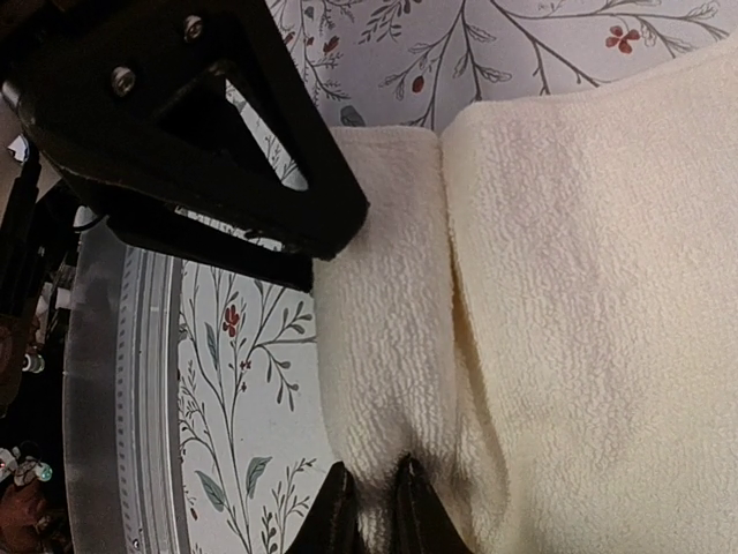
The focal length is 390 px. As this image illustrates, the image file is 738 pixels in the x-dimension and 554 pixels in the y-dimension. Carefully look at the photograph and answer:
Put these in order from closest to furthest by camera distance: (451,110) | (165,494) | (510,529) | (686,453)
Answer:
(686,453)
(510,529)
(451,110)
(165,494)

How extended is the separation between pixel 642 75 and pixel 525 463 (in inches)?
4.33

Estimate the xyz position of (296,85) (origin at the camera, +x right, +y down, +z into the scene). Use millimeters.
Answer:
(-17, -45, 85)

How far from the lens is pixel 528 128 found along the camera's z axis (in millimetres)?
95

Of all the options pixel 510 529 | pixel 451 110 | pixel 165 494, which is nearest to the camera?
pixel 510 529

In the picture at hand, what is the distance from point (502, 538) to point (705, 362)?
0.064 meters

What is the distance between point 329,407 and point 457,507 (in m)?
0.043

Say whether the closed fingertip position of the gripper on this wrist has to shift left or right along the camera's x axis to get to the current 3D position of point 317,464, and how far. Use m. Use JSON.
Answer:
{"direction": "left", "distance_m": 0.021}

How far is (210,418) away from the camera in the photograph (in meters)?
0.187

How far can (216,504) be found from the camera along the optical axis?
17.2cm

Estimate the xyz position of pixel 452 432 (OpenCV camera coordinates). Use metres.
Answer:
(0.019, 0.037, 0.086)

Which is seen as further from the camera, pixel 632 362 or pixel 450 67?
pixel 450 67

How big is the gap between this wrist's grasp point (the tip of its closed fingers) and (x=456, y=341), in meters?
0.041

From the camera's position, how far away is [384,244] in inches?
3.83

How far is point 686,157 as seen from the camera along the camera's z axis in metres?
0.070

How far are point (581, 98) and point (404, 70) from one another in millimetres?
82

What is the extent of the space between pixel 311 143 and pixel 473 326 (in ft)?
0.191

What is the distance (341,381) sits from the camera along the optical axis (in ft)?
0.293

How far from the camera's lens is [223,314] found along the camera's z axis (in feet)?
0.643

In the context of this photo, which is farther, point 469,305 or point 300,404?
point 300,404

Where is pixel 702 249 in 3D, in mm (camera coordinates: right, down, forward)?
(73, -5, 65)

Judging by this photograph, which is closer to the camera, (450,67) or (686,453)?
(686,453)

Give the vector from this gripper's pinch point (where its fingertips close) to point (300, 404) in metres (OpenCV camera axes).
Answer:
(-0.029, -0.001, 0.054)

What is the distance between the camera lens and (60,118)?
5.4 centimetres

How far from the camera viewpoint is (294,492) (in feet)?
0.457

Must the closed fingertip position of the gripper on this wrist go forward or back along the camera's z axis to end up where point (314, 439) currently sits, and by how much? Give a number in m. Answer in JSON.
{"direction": "forward", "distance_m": 0.046}

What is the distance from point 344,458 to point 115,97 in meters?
0.094
